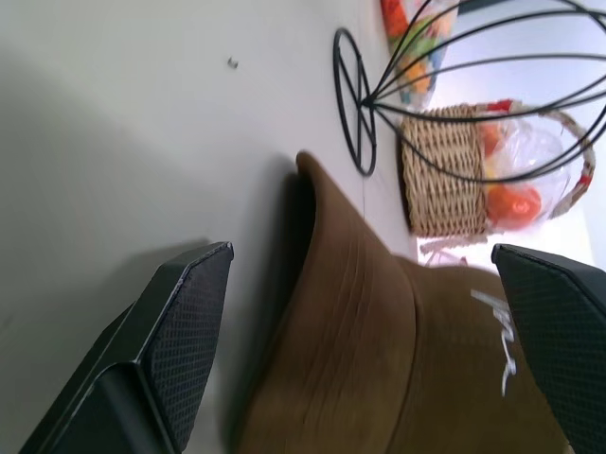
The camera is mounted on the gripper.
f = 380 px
| range to the brim at pixel (360,312) | 139 millimeters |
| sensor-to-spot at (227,180) distance | 122 millimeters |
| the spot at (75,134) camera distance | 75 millimeters |
| the spot at (109,105) distance from the spot at (198,186) | 33 millimeters |
| camera-to-spot at (365,129) distance | 327 millimeters |
| the spot at (584,271) to the brim at pixel (360,312) straight line | 79 millimeters |
| the spot at (198,186) vs the spot at (109,105) nearer | the spot at (109,105) |
| the spot at (584,271) camera range | 70 millimeters |
